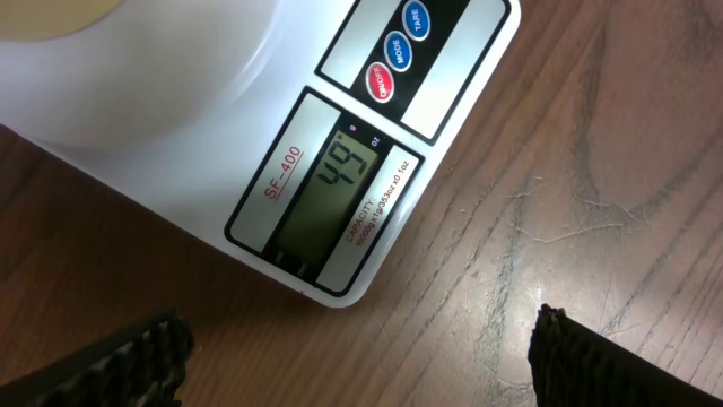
**Depth reading at point (x=264, y=317)?**
16.9 centimetres

**how much deeper in the frame is point (x=686, y=379) than point (x=574, y=378)**
8.9 centimetres

**Quick one: point (x=254, y=132) or point (x=84, y=241), which is farther out from the camera?**
point (x=84, y=241)

**Which has the larger distance to the camera, point (x=75, y=380) or point (x=453, y=365)?**
point (x=453, y=365)

**Give me the direct distance from point (x=686, y=379) to point (x=453, y=365).**
10.9 centimetres

